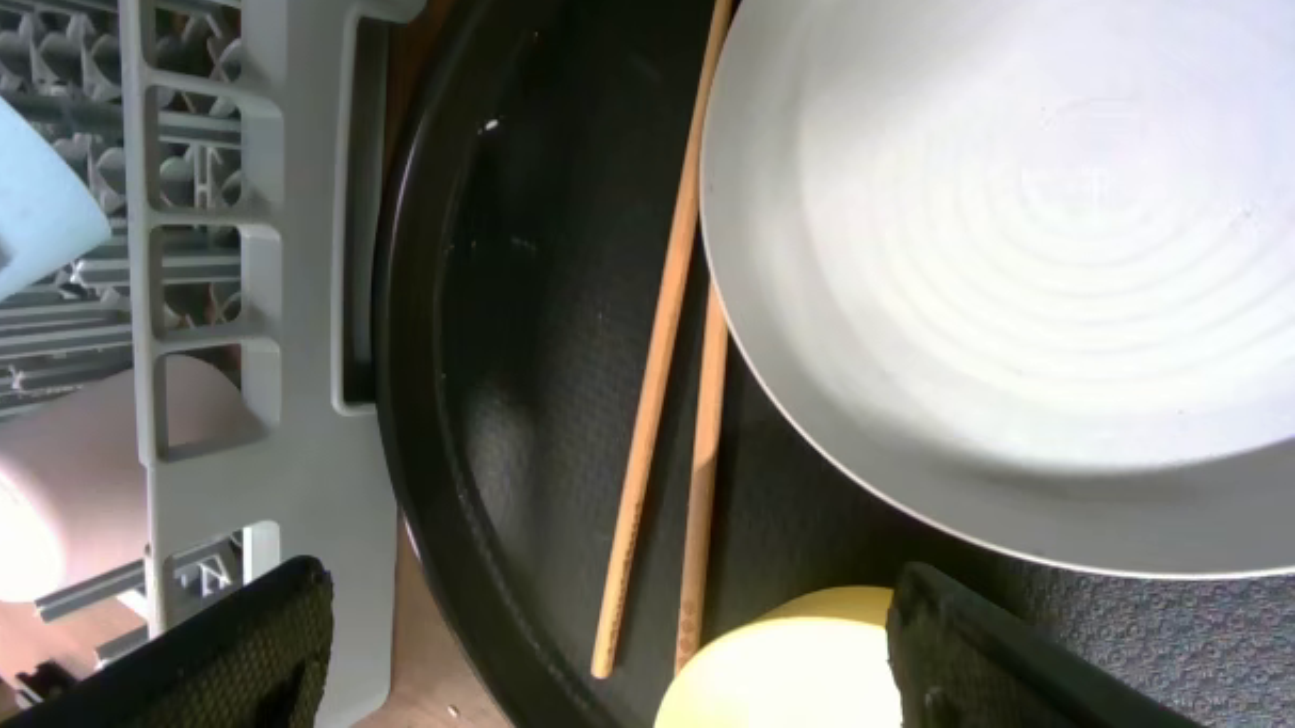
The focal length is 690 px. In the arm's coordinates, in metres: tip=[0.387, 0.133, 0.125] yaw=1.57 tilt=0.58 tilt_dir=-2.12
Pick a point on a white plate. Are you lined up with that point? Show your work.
White plate: at (999, 159)
Going straight down, the gripper lands at: (805, 419)
Offset right in the image ~ 0.042 m
Offset up in the image ~ 0.069 m
Image right, in the arm's axes = (cos(yaw), sin(yaw)) = (cos(1.57), sin(1.57)) = (0.001, 1.000)
Image up, in the arm's axes = (-sin(yaw), cos(yaw)) = (-1.000, 0.001)
Move = offset right * image right + offset up * image up = 0.042 * (0.001, 1.000) + 0.069 * (-1.000, 0.001) = (-0.069, 0.042) m
New position = tip + move = (0.387, 0.133) + (-0.069, 0.042) = (0.318, 0.175) m
Length of the move = sqrt((-0.069)**2 + 0.042**2) = 0.081 m
Lined up (within 0.02 m)? 0.081 >= 0.02, so no
